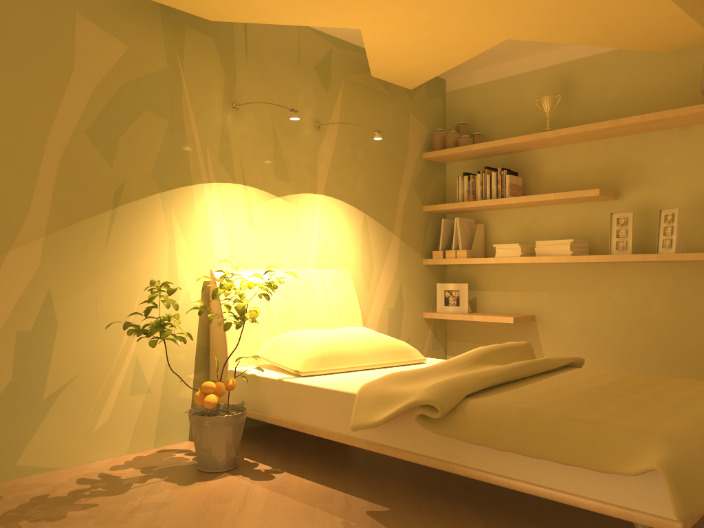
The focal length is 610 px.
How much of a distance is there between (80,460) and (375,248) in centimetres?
223

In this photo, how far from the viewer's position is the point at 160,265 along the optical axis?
3.05 m

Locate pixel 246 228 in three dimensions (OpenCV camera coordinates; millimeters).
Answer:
(-593, -199, 3427)

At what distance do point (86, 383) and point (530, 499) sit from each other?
1.98 meters

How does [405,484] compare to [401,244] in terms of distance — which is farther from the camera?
[401,244]

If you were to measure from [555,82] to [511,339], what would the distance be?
1.82 meters

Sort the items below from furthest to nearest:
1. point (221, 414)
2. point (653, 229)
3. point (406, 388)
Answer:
point (653, 229) → point (221, 414) → point (406, 388)

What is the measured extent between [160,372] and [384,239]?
185 centimetres

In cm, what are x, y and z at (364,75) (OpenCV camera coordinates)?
(9, -128, 415)

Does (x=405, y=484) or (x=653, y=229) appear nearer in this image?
(x=405, y=484)

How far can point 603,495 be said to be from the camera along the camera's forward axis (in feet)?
5.75

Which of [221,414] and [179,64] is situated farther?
[179,64]

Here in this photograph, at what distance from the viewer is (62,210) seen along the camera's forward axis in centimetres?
272

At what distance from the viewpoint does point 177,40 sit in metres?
3.14

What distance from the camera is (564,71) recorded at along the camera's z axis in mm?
4141

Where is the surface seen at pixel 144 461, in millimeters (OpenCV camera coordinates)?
(-954, 910, 2806)

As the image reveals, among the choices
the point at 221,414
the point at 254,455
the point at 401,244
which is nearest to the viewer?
the point at 221,414

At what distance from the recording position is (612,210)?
3903mm

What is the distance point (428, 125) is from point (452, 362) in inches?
96.8

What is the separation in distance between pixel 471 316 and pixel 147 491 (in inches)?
100

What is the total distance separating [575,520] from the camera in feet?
6.98

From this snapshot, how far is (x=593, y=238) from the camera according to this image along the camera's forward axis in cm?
398

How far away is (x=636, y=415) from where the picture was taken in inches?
73.9
